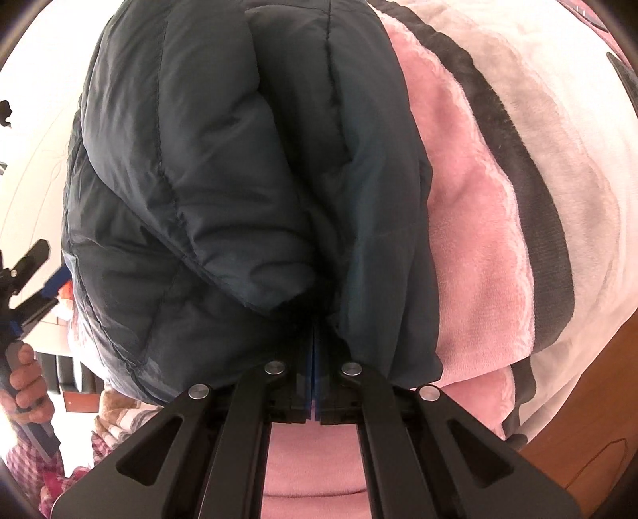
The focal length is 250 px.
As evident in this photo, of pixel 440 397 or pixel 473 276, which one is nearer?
pixel 440 397

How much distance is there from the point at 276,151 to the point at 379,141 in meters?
0.038

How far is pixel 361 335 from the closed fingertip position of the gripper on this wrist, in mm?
48

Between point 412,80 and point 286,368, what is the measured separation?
177 millimetres

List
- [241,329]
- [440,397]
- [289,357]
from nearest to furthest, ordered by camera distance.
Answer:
[440,397]
[289,357]
[241,329]

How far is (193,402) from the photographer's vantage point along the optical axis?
0.059m

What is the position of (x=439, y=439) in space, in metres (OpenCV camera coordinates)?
(0.032, 0.045, 0.046)

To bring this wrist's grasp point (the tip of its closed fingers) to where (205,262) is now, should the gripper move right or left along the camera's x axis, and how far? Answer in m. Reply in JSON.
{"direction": "left", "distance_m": 0.045}

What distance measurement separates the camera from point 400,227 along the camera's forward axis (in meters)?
0.081

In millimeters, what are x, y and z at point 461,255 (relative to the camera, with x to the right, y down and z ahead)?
(74, -4, 110)

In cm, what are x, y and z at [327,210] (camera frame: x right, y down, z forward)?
(0.5, -2.1, 9.5)

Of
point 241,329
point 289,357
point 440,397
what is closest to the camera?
point 440,397

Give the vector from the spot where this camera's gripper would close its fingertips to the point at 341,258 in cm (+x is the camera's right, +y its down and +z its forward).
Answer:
(0.9, -3.9, -3.4)

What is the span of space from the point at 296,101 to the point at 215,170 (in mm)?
40

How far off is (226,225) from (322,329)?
56mm

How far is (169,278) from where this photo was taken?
10.7 centimetres

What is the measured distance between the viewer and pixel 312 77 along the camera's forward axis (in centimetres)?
7.3

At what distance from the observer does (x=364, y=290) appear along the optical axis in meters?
0.083

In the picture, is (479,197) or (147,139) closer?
(147,139)

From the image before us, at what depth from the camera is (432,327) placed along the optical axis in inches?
3.77

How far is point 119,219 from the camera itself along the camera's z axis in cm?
9.9

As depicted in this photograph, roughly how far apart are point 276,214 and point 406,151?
0.053 meters

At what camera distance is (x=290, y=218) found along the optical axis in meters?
0.093

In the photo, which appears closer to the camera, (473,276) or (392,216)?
(392,216)

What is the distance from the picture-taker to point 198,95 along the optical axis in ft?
0.212

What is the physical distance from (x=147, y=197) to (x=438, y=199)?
140mm
